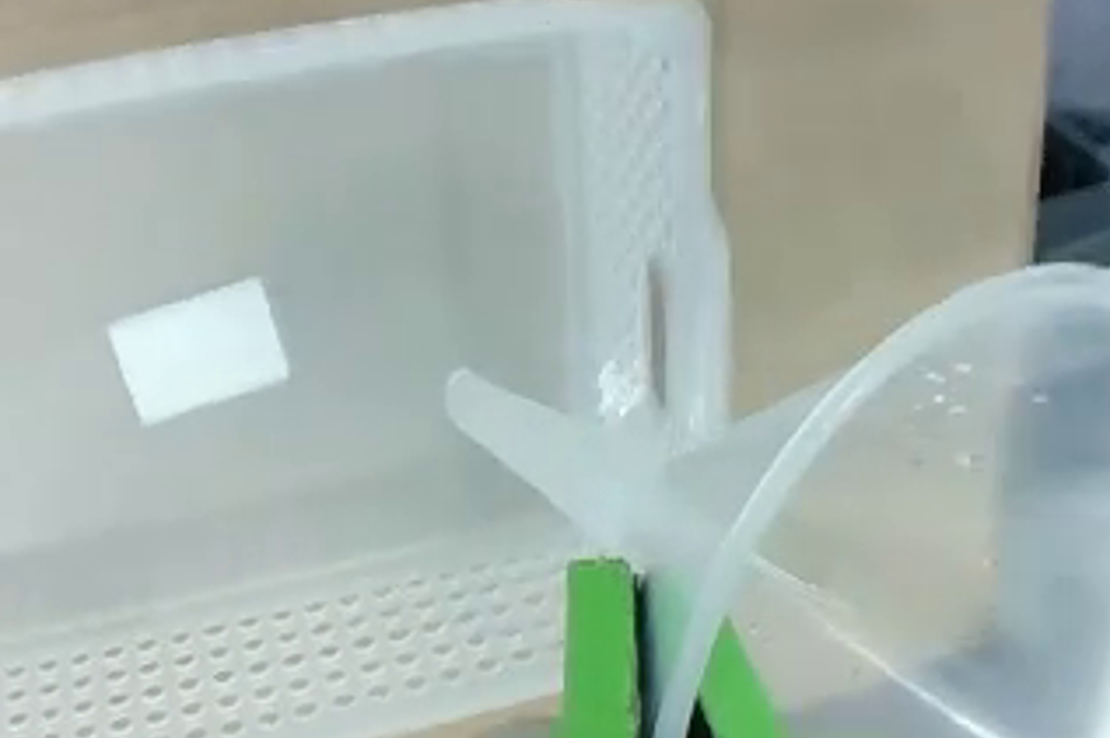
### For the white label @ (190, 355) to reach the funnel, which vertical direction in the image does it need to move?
down

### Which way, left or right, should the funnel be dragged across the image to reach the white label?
left

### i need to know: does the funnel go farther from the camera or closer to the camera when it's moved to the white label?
farther

